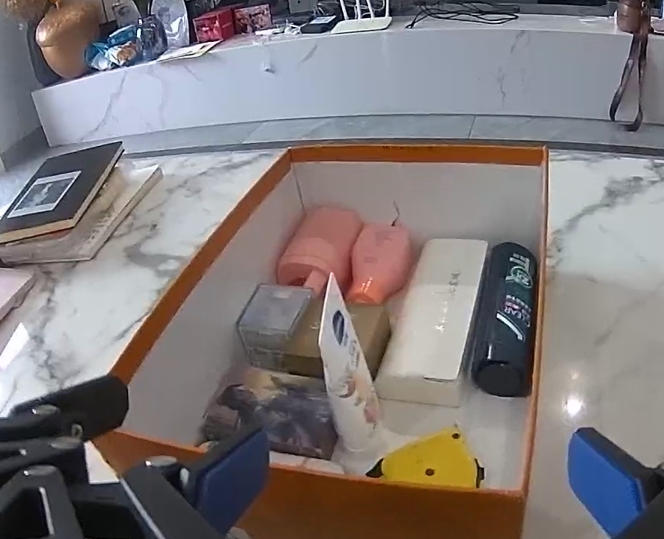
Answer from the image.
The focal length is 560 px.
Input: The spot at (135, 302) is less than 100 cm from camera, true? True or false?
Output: true
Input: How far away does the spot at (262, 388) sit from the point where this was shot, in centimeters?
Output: 36.7 cm
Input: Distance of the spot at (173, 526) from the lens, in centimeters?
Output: 6.9 cm
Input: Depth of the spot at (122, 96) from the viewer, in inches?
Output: 85.6 in
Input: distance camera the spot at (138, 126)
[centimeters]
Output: 223.6 cm
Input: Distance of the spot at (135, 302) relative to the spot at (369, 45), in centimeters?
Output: 147.3 cm
